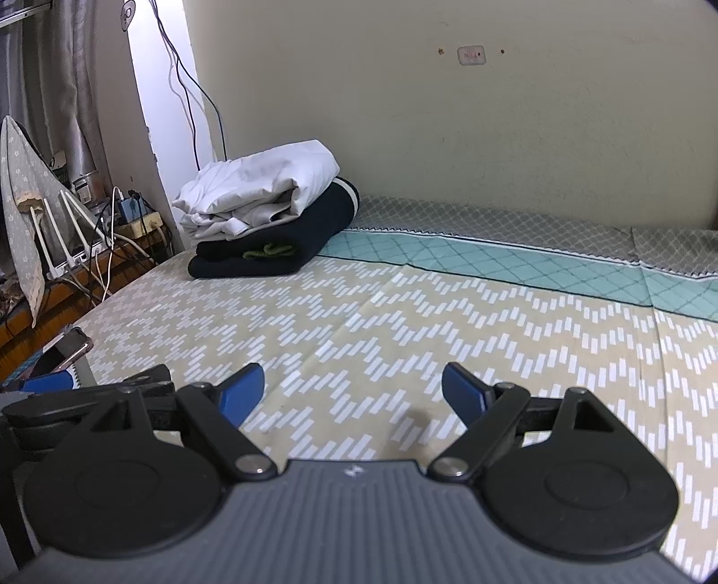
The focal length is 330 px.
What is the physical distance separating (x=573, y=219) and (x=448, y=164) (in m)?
0.184

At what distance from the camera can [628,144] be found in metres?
0.268

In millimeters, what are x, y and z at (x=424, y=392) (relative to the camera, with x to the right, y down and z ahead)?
(35, 49, 182)

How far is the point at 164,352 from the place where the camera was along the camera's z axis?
0.837 feet

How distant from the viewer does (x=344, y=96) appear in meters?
0.440

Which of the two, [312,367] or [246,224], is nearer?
[312,367]

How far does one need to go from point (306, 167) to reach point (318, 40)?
26.0 centimetres

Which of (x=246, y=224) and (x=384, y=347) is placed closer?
(x=384, y=347)

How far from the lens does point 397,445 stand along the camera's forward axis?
0.503ft

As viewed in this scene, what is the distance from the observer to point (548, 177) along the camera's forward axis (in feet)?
1.153

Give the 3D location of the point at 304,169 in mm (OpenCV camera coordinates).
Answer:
(-65, -151, 351)

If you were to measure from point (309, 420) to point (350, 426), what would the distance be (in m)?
0.024

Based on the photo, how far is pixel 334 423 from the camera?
6.80 inches

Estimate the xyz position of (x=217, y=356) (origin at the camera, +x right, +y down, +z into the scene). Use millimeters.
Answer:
(-111, 40, 240)

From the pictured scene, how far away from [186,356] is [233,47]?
23.15 inches

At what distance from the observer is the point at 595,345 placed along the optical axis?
17.8 cm

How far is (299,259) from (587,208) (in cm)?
35.4

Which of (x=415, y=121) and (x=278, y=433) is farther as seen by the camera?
(x=415, y=121)

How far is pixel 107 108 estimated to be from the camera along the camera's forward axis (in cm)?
55.7

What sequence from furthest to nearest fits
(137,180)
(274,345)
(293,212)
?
(137,180), (293,212), (274,345)

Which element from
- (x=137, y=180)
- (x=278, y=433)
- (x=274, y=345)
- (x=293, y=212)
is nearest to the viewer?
(x=278, y=433)

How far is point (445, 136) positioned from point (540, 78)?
0.155m

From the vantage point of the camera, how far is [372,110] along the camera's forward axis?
17.03 inches
